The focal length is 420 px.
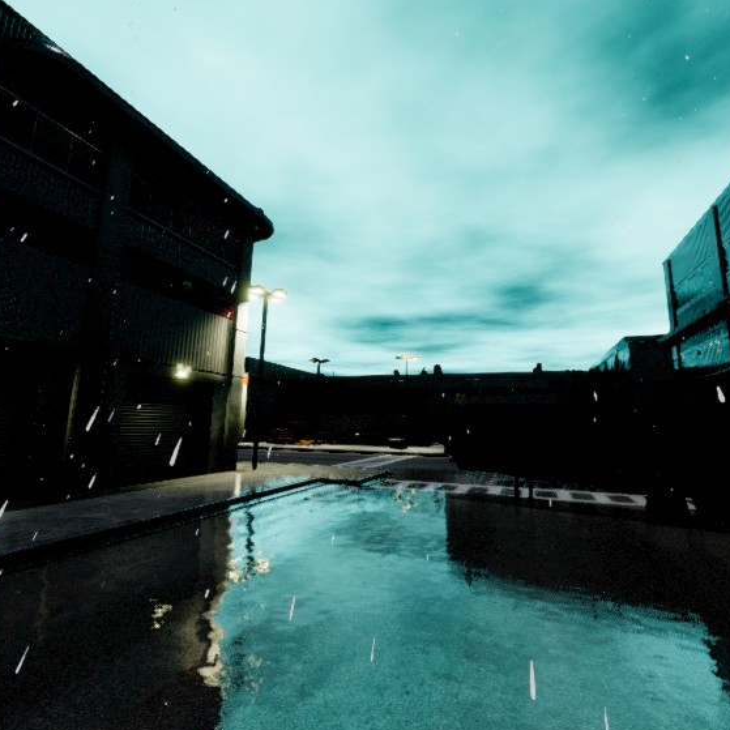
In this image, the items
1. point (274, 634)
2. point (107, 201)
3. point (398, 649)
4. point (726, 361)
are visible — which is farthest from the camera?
point (726, 361)

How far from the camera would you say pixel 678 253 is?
2811 cm

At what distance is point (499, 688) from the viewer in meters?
4.54

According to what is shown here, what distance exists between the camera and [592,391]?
59635 mm

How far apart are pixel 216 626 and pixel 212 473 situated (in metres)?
16.3

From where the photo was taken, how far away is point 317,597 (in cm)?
692

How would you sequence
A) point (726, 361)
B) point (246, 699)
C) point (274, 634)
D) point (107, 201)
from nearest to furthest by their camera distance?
point (246, 699) → point (274, 634) → point (107, 201) → point (726, 361)

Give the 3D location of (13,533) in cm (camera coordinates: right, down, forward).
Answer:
(-770, 369, 965)

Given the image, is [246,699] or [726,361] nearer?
[246,699]

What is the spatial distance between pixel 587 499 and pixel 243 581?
14.2 m

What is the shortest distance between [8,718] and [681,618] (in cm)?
830

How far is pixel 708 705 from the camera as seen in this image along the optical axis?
13.9 ft

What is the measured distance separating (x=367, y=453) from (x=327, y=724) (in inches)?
1447

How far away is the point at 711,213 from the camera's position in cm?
2255

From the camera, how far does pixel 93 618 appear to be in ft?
20.3

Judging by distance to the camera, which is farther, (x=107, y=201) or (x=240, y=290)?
(x=240, y=290)

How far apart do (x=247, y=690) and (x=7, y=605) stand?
462 cm

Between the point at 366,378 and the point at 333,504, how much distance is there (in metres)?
57.6

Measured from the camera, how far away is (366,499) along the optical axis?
1589 centimetres

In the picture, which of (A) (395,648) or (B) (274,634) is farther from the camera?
(B) (274,634)

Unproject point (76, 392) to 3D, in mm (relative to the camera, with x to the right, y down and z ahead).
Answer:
(-9869, 915, 14800)

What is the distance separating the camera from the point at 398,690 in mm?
4530

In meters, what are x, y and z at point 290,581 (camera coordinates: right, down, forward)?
(-1.30, 3.83, 7.59)
